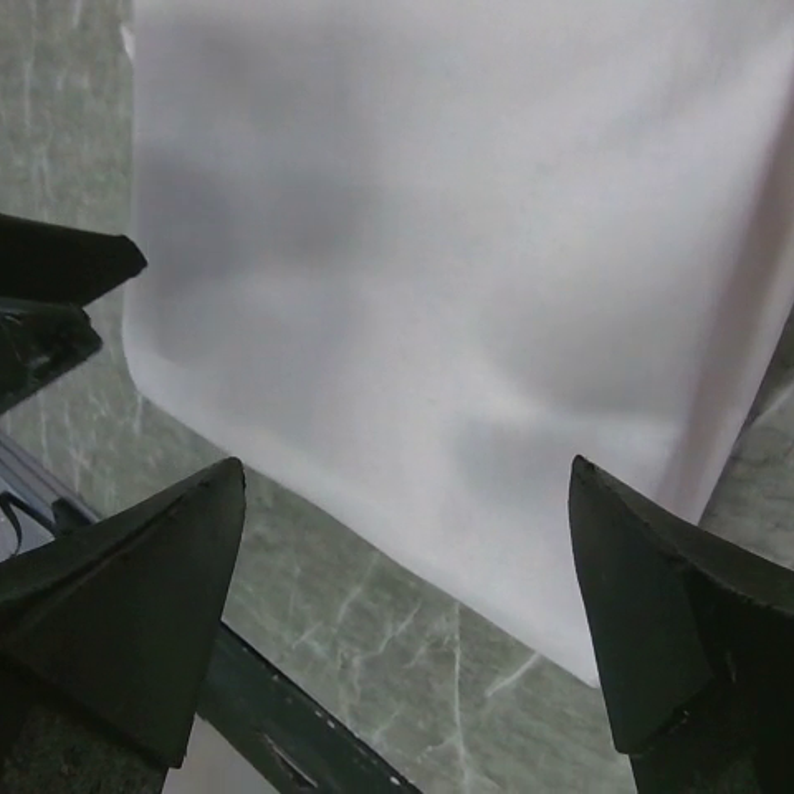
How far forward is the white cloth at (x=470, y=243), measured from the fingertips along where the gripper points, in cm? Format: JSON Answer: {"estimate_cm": 6.8}
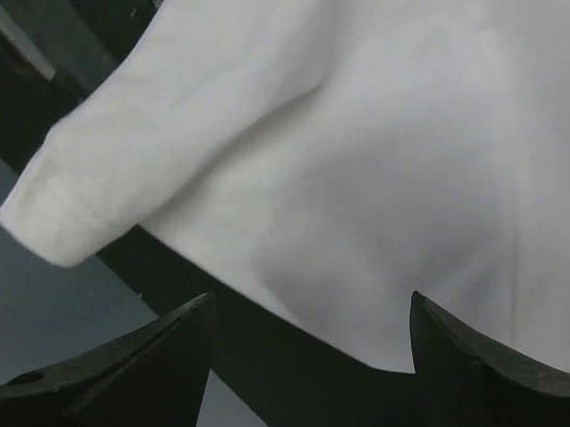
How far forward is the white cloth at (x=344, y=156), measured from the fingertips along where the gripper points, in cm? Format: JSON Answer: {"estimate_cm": 5.5}
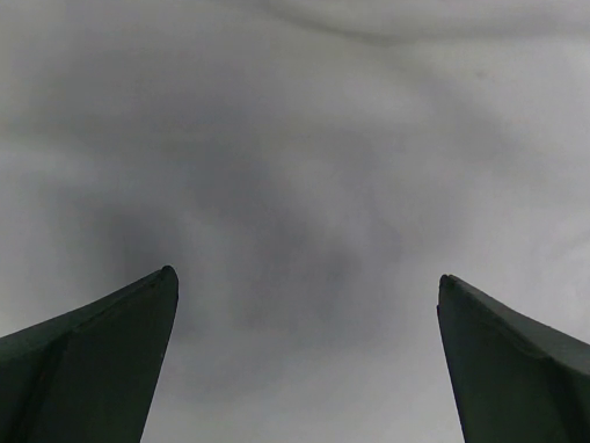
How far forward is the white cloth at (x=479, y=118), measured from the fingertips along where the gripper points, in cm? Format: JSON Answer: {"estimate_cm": 6.2}
